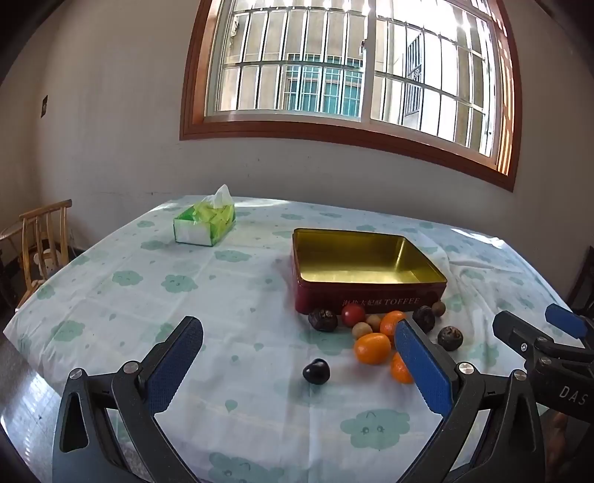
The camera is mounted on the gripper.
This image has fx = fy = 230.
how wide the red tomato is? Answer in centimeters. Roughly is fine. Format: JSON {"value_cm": 3}
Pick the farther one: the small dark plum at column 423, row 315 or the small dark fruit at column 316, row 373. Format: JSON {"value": "small dark plum"}
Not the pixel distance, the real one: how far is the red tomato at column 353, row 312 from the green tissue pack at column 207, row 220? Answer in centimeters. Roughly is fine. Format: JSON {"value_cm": 32}
